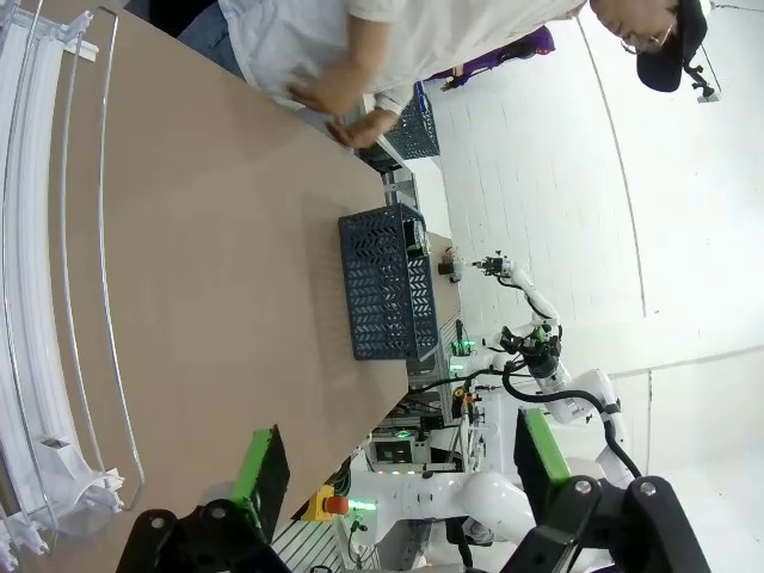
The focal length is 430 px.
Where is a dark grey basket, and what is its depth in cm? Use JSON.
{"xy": [388, 285], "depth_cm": 77.0}
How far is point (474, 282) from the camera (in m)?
4.076
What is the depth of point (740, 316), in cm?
329.5
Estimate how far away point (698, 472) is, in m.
3.530
